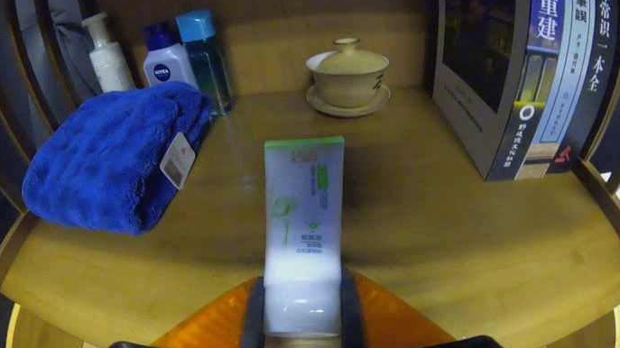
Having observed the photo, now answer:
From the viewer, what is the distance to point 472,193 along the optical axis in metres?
0.262

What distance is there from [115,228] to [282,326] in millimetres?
166

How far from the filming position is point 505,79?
19.4 centimetres

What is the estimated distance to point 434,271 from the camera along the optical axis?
21.0cm

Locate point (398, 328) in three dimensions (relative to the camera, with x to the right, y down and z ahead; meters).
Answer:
(0.030, 0.060, 0.084)

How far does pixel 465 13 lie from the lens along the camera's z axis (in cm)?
22.8

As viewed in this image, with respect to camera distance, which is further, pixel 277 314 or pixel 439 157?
pixel 439 157

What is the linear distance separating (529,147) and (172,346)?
1.007 feet

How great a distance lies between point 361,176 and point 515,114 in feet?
0.532

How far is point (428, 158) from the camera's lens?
11.96 inches

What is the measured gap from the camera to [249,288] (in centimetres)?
12.7

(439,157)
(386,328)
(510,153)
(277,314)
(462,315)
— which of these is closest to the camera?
(386,328)

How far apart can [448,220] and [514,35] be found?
0.627 feet

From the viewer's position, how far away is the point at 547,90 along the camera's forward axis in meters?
0.173

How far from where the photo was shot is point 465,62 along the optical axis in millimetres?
263

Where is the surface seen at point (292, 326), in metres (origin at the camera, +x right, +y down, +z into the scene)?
(-0.007, 0.074, 0.109)

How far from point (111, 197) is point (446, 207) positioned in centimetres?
28.6

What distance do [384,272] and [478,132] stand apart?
0.607ft

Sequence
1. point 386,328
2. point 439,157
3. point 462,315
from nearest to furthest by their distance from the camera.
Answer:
point 386,328, point 462,315, point 439,157

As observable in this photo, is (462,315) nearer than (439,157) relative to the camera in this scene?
Yes

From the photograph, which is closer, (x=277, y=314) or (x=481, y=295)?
(x=277, y=314)

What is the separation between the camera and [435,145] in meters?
0.319

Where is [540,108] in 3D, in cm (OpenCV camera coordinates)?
(19.5, -6.1, 18.8)
